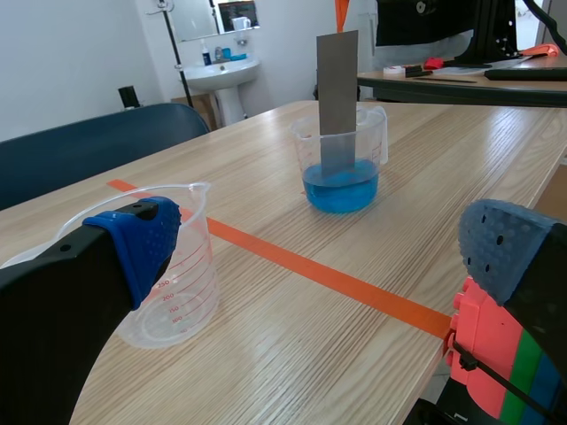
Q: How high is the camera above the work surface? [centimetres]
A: 17.4
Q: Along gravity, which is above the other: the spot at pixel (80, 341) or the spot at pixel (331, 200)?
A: spot at pixel (80, 341)
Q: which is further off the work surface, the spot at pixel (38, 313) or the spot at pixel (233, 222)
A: spot at pixel (38, 313)
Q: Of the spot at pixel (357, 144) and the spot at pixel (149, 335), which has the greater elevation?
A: spot at pixel (357, 144)
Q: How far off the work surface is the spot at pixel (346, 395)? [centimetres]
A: 0.0
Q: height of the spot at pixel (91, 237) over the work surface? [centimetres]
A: 13.9
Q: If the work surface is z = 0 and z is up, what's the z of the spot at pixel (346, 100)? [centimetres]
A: 10.6
